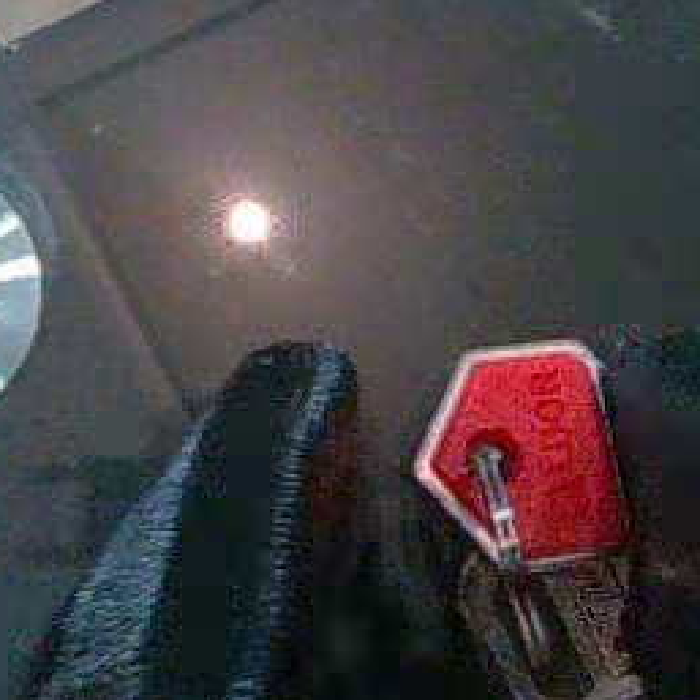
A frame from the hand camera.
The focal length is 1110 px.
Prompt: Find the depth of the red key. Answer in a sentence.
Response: The camera is 9.6 cm from the red key.

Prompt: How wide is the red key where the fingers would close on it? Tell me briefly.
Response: 1.7 cm wide.

